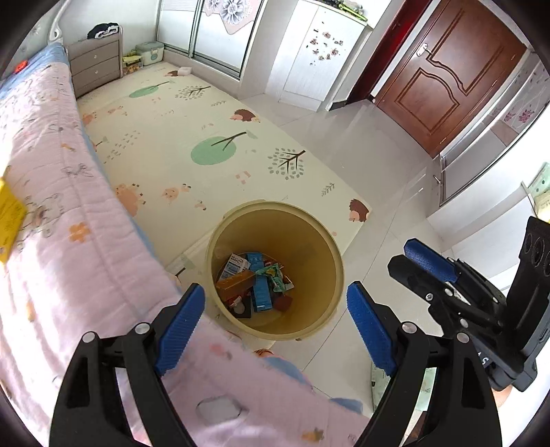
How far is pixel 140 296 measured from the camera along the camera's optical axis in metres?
0.10

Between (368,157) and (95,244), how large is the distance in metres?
1.41

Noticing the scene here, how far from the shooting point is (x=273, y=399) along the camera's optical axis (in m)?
0.10

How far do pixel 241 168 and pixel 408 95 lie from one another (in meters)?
1.98

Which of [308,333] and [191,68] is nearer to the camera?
[308,333]

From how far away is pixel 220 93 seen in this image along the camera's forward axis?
1.06 m

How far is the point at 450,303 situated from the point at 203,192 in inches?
29.74

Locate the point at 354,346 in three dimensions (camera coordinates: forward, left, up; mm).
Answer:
(654, -286, -425)

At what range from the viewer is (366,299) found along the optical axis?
9.4 cm

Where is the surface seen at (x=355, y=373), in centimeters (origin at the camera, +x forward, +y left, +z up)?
(60.3, -29.1, -52.7)

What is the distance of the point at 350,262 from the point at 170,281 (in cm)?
77.6

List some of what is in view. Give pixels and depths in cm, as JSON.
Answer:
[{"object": "yellow bin", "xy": [330, 247], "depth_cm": 46.0}]

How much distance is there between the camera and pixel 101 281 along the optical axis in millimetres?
84

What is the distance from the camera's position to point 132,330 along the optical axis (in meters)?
0.06

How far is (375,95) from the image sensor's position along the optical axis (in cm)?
176.0

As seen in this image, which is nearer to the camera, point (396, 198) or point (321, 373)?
point (321, 373)

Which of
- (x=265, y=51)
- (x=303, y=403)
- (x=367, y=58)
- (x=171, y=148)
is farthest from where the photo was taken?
(x=367, y=58)

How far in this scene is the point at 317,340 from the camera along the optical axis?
62.9 cm
